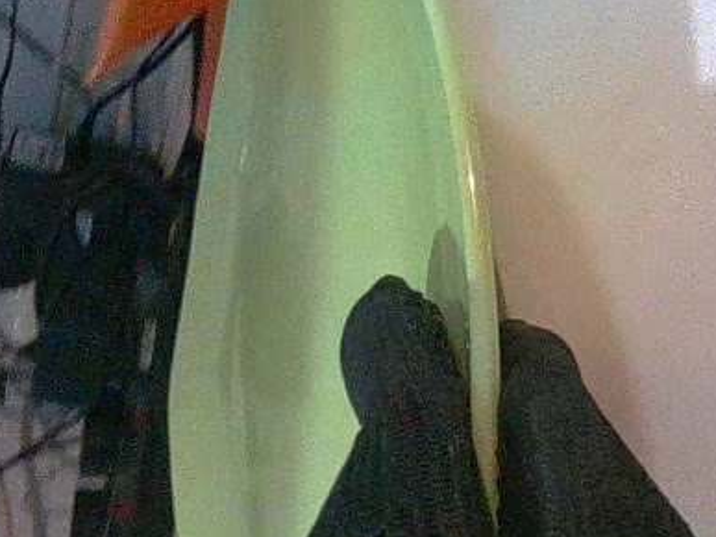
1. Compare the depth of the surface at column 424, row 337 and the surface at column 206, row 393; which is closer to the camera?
The closer one is the surface at column 424, row 337.
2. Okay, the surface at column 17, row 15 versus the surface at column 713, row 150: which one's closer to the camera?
It's the surface at column 713, row 150.
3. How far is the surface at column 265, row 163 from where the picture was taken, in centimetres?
The camera is 19.9cm from the surface at column 265, row 163.
